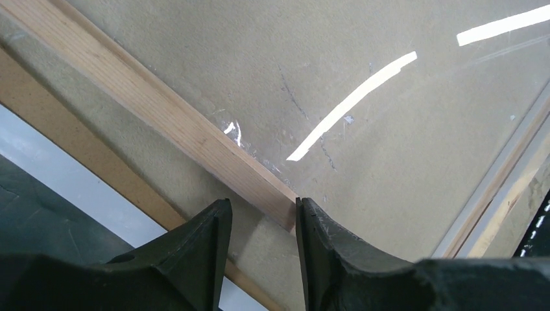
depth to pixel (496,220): 21.6 centimetres
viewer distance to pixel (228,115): 15.1 centimetres
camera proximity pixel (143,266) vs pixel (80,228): pixel (143,266)
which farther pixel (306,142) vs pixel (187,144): pixel (306,142)
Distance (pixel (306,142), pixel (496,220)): 17.1 centimetres
